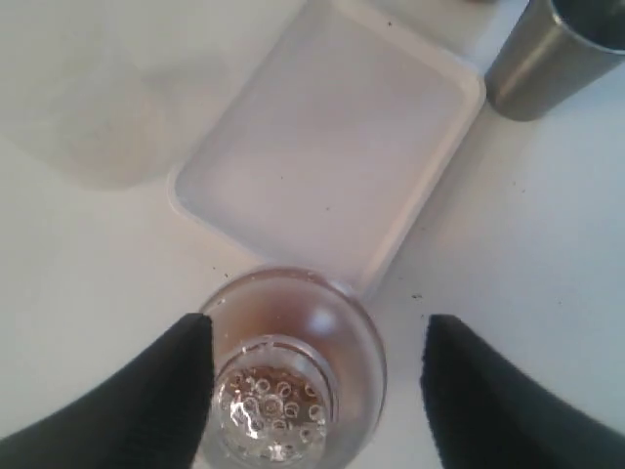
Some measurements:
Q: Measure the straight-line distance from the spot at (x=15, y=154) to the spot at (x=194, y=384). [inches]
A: 14.6
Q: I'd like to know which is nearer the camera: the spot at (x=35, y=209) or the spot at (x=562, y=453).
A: spot at (x=562, y=453)
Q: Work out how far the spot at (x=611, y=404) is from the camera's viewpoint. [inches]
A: 14.3
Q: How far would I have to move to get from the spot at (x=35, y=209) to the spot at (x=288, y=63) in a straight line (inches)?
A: 9.4
